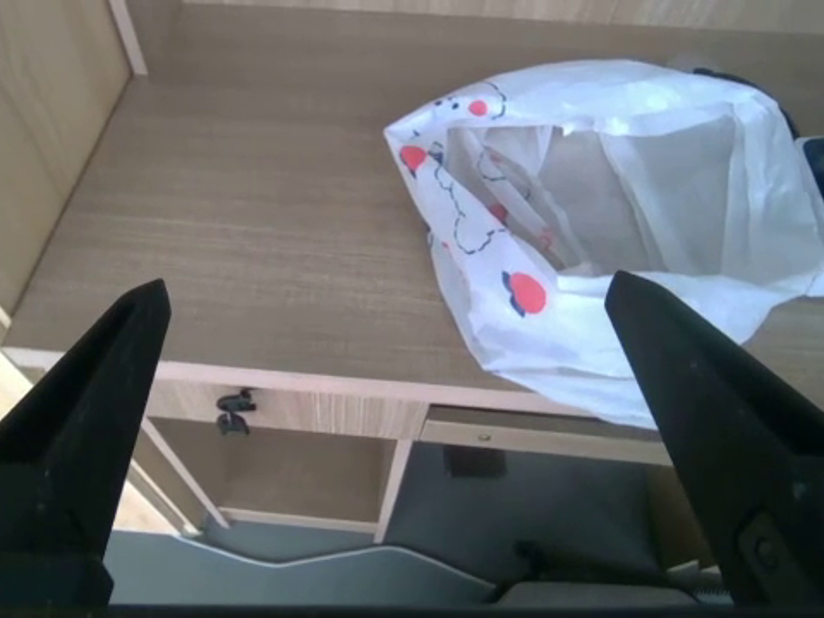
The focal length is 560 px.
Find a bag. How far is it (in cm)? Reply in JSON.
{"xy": [594, 169], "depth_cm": 48.7}
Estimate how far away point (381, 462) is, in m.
0.932
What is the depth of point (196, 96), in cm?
54.6
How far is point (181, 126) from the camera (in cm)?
52.2
